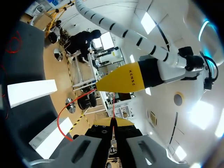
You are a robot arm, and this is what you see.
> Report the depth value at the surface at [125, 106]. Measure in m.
4.45 m
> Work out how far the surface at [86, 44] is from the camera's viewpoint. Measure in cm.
121 cm
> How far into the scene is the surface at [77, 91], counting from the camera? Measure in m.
2.00 m
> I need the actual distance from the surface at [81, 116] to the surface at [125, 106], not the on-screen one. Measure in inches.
126 in
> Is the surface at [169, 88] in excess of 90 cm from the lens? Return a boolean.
True
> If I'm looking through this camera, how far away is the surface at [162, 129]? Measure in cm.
236 cm
